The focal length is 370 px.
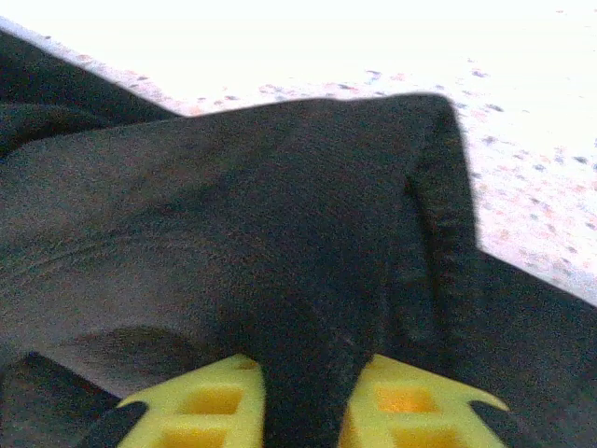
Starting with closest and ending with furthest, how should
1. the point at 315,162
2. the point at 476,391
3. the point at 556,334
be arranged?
1. the point at 476,391
2. the point at 315,162
3. the point at 556,334

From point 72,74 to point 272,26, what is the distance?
77mm

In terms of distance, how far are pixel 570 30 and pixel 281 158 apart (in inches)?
4.58

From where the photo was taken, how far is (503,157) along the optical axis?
0.418 ft

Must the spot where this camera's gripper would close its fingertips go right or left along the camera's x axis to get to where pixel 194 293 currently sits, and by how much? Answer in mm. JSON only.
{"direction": "left", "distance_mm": 24}

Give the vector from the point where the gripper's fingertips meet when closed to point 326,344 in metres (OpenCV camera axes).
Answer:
(0.004, -0.013, -0.026)

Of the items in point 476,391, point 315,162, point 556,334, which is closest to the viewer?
point 476,391

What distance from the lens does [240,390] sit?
6.9cm

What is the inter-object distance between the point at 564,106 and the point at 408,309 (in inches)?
3.55

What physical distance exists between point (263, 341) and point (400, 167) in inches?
2.18

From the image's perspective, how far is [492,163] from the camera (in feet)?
0.419

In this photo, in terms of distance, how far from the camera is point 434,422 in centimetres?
5.8

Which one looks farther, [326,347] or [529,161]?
[529,161]

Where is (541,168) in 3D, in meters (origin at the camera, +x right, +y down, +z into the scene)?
(0.085, -0.021, 0.127)

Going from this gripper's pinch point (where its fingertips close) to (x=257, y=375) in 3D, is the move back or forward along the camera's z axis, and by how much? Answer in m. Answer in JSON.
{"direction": "back", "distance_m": 0.020}

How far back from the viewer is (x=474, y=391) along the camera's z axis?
66mm

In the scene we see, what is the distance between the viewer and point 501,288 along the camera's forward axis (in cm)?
12.0

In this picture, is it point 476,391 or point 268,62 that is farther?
point 268,62

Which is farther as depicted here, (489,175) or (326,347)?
(489,175)

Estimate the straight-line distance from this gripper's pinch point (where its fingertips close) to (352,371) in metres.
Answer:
0.027

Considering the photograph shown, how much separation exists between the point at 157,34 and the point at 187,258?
10.1cm

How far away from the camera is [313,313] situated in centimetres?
6.9

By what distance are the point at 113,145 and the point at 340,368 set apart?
0.085 meters

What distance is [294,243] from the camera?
2.99 inches

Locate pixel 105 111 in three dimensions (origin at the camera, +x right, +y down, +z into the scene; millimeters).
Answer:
(-72, -43, 134)

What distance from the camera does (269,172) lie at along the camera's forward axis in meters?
0.091

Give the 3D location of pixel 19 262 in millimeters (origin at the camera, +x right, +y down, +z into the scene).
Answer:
(-66, 8, 85)
